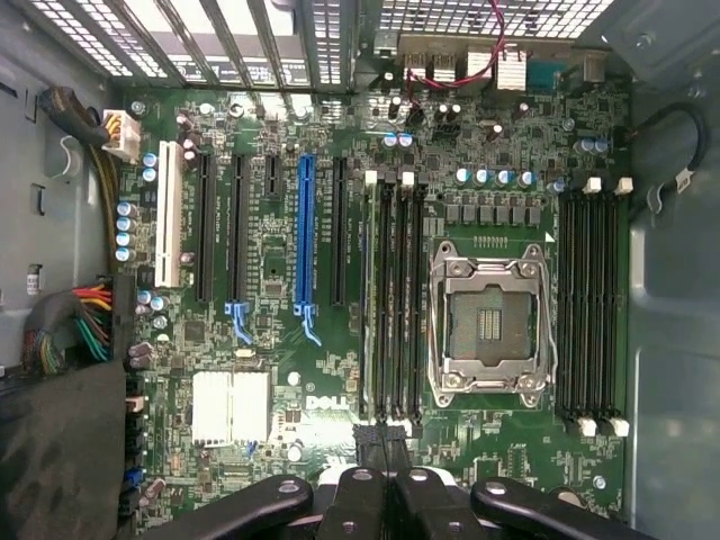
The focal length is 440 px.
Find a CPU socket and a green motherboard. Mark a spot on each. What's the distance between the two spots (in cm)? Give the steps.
CPU socket: at (488, 336), depth: about 28.1 cm
Green motherboard: at (486, 433), depth: about 28.3 cm
Difference in the image plane: about 6.3 cm
Depth difference = 28.3 - 28.1 = 0.2 cm
Straight-line distance = sqrt(difference in the image plane^2 + depth difference^2) = sqrt(6.3^2 + 0.2^2) = 6.3 cm
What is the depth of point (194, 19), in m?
0.206
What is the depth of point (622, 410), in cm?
28.5
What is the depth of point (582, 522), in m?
0.082
